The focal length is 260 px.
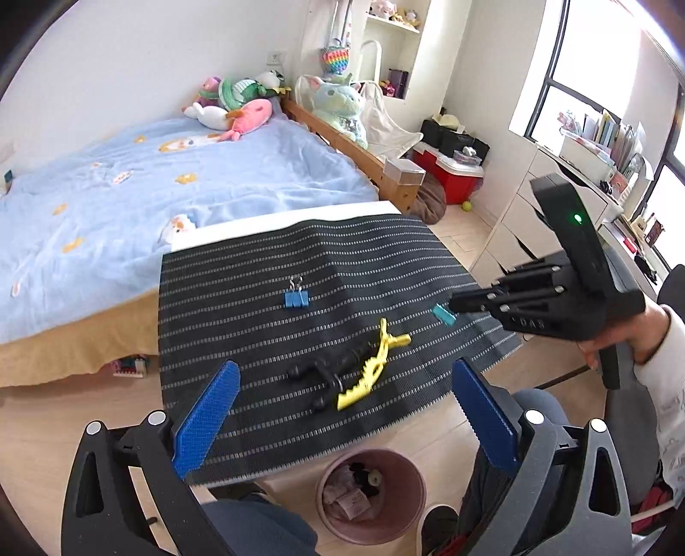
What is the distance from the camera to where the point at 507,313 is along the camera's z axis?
0.17 metres

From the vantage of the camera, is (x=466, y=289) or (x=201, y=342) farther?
(x=466, y=289)

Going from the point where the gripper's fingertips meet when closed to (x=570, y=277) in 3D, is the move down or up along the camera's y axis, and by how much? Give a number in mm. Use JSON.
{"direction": "up", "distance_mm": 45}

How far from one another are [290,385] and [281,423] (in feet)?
0.12

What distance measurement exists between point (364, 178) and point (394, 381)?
0.48 metres

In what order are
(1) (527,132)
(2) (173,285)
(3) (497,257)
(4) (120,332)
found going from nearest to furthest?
(2) (173,285)
(4) (120,332)
(3) (497,257)
(1) (527,132)

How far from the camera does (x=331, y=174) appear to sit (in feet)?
1.93

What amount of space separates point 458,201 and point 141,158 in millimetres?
1753

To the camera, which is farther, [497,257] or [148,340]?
[497,257]

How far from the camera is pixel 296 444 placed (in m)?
0.20

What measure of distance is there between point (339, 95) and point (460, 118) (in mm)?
1022

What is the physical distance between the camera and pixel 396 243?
39.1cm

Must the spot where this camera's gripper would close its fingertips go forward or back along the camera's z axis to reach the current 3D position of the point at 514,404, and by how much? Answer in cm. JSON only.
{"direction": "back", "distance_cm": 6.0}

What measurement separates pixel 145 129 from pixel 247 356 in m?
1.39

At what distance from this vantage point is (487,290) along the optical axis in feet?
0.70

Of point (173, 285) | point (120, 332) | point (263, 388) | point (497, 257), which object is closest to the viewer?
point (263, 388)

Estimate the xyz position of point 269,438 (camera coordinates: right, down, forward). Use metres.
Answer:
(-0.066, 0.127, 0.194)

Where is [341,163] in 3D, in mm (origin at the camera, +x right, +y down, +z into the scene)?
(-12, -314, 601)

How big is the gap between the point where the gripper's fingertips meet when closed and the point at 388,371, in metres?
0.14

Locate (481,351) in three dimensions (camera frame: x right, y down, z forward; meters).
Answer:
(0.166, 0.075, 0.286)

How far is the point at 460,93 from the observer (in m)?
1.31

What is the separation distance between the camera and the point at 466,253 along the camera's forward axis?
1270 mm

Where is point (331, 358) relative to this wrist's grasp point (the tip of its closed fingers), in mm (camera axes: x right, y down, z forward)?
(-14, 33, 124)

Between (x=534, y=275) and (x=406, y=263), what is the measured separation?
0.637 feet

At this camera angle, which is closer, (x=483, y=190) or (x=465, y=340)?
(x=465, y=340)

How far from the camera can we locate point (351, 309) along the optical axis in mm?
297

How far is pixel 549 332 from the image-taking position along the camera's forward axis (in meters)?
0.14
